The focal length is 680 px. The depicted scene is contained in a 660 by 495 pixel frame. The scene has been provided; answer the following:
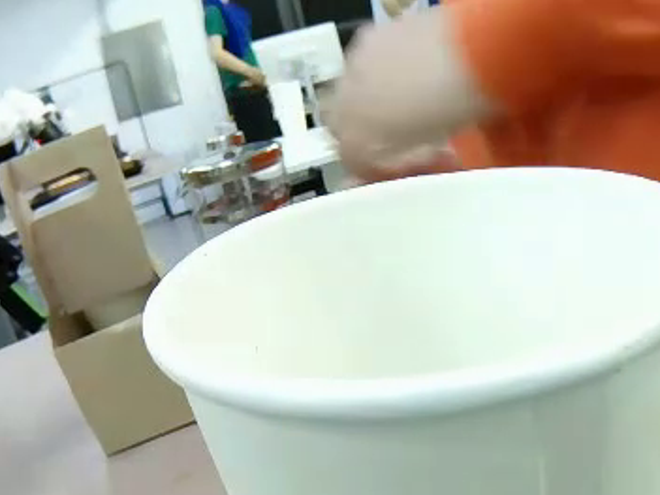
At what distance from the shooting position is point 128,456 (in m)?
0.470

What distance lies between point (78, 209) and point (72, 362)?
0.423ft

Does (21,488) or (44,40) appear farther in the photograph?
(44,40)

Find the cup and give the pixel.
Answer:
(444, 420)

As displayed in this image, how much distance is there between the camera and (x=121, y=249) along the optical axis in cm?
54.2

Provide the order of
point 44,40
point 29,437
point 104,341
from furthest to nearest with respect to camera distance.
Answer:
point 44,40, point 29,437, point 104,341

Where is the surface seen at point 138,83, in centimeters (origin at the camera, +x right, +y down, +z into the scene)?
(-178.9, -150.7, 605.1)

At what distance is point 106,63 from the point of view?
19.472 feet

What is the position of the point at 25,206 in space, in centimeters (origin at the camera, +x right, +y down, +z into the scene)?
(-24.0, -3.5, 50.3)

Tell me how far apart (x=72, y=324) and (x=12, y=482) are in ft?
0.469

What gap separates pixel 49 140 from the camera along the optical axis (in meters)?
2.130

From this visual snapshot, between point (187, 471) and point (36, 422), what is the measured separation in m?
0.221

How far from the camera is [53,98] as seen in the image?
5.835 m

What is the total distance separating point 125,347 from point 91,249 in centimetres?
11.0

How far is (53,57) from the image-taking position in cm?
577.2

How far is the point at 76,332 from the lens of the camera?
55.6cm

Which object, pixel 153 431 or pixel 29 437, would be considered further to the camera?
pixel 29 437

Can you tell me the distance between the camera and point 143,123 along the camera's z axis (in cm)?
614.3
